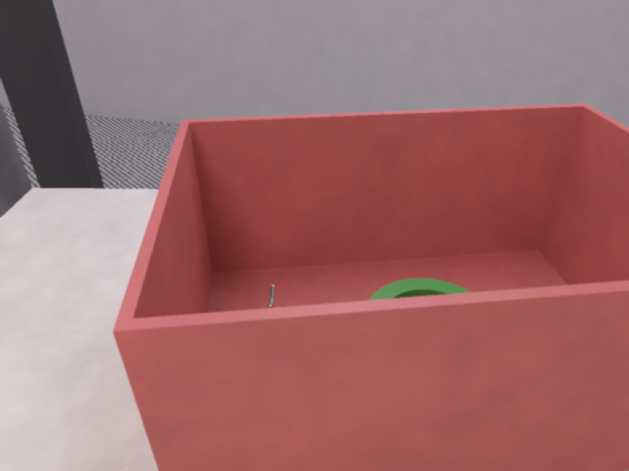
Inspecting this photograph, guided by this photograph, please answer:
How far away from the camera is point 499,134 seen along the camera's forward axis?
1.505 ft

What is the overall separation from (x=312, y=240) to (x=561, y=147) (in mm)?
266

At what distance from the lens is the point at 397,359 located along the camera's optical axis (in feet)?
0.789

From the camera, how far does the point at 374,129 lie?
44.1 centimetres

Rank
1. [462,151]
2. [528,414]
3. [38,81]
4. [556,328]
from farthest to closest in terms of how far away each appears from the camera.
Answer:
[38,81] > [462,151] > [528,414] > [556,328]

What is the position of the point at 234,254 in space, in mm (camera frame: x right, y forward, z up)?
(-84, 502, -20)

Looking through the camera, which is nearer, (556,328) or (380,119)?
(556,328)

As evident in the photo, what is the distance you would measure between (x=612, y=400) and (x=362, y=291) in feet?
0.796

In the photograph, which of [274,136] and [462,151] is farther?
[462,151]

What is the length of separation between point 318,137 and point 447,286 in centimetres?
17.6

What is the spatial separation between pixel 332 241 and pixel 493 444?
0.261m

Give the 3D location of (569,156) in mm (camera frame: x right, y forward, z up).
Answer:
(254, 477, 79)

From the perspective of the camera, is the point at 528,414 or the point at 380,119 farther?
the point at 380,119

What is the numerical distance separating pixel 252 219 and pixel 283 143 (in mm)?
86

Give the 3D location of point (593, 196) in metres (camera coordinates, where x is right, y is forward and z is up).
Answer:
(0.260, 0.447, 0.036)

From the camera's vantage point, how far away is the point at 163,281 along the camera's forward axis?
282 millimetres

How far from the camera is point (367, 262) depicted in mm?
526

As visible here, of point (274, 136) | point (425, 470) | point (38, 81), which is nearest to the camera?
point (425, 470)

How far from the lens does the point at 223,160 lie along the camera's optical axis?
0.441m

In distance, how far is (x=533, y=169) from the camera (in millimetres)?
485

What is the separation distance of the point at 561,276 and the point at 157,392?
43.2cm

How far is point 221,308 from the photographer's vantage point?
465 millimetres

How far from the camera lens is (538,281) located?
0.499 metres
